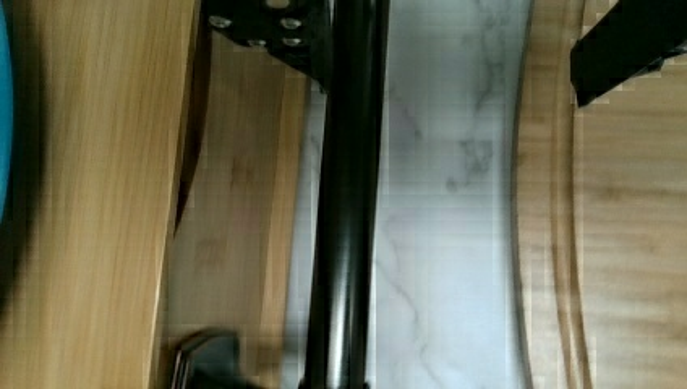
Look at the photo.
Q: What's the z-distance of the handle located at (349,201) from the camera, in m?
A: 0.177 meters, roughly.
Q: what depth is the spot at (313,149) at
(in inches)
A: 10.7 inches, roughly.
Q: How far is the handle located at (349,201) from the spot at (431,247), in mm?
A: That's roughly 93 millimeters.
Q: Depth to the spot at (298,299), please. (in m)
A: Looks like 0.261 meters.
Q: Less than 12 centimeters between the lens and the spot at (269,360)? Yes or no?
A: No.
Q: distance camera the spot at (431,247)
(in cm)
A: About 25.7 centimeters from the camera.
